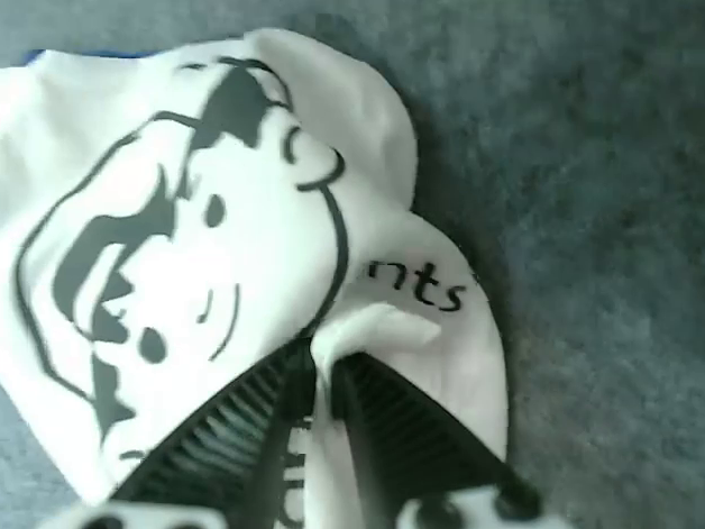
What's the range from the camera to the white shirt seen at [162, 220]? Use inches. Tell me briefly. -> Looking through the camera, the white shirt seen at [162, 220] is about 6.0 inches away.
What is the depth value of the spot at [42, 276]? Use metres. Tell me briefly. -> From the viewpoint of this photo, the spot at [42, 276] is 0.173 metres away.
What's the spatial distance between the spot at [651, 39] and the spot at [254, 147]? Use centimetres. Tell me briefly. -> The spot at [254, 147] lies at a distance from the spot at [651, 39] of about 11.6 centimetres.
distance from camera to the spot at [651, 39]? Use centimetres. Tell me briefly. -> The distance between the lens and the spot at [651, 39] is 14.4 centimetres.
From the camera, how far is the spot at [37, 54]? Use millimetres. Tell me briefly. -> Relative to the camera, the spot at [37, 54] sits at a depth of 187 millimetres.
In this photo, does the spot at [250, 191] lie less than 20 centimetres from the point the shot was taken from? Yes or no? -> Yes.
